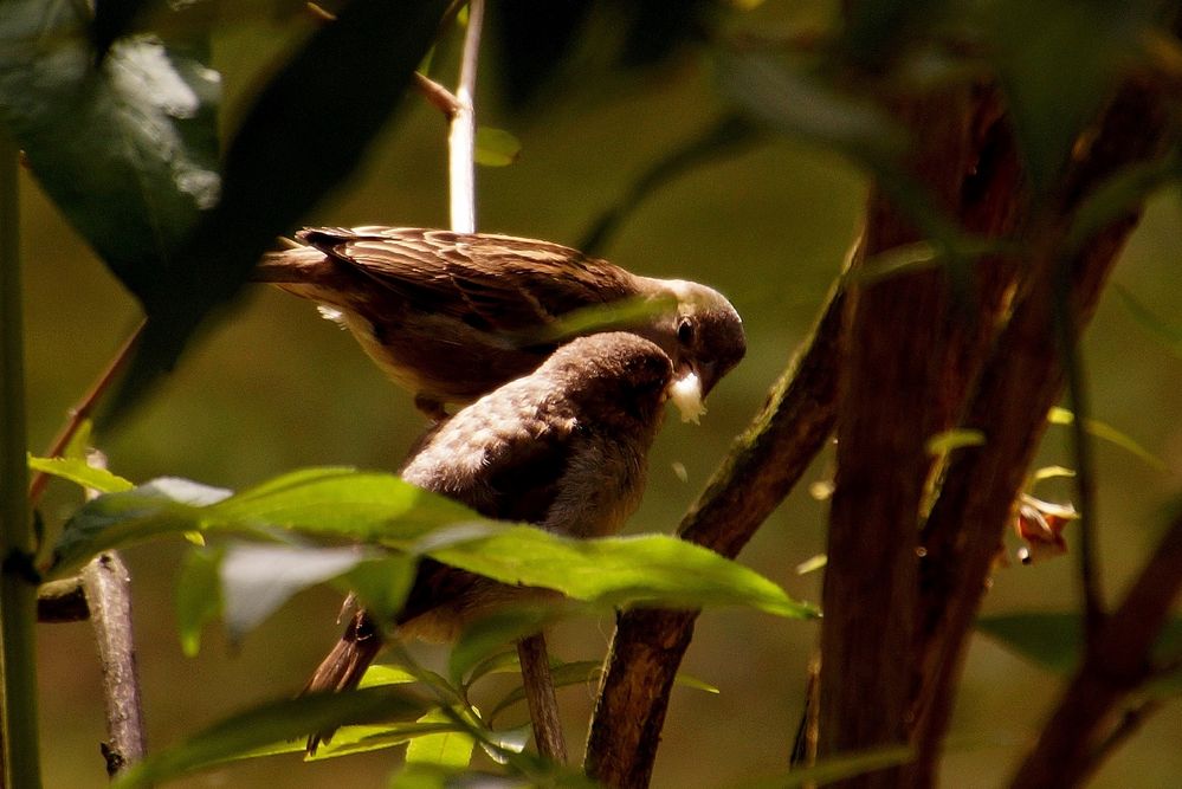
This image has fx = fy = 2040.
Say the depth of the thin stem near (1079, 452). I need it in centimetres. about 52 cm
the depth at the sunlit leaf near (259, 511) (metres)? about 0.60 m
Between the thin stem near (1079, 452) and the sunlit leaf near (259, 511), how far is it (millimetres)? about 238 mm
